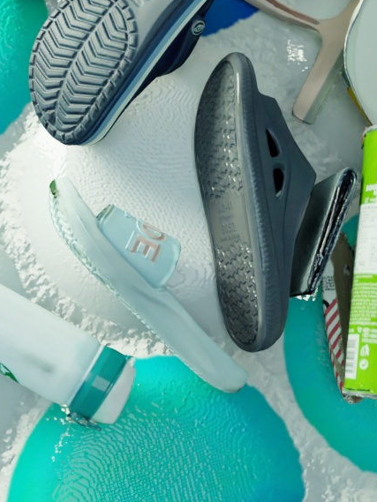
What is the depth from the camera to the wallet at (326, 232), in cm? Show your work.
Edge pixels: (345, 168), (292, 297)
Real size across the line of sight ≈ 12.8 cm
Apparent size = √((345 − 292)² + (297 − 168)²) = 139 px
Focal length ≈ 810 px
Distance = focal length × real size ÷ apparent size = 810 × 12.8 ÷ 139 = 74.6 cm
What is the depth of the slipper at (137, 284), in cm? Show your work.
Edge pixels: (50, 181), (247, 375)
Real size across the line of sight ≈ 24.2 cm
Apparent size = √((247 − 50)² + (375 − 181)²) = 276 px
Distance = focal length × real size ÷ apparent size = 810 × 24.2 ÷ 276 = 71.0 cm
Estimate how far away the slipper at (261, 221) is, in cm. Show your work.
Edge pixels: (227, 55), (276, 342)
Real size across the line of sight ≈ 26.7 cm
Apparent size = √((276 − 227)² + (342 − 55)²) = 291 px
Distance = focal length × real size ÷ apparent size = 810 × 26.7 ÷ 291 = 74.3 cm
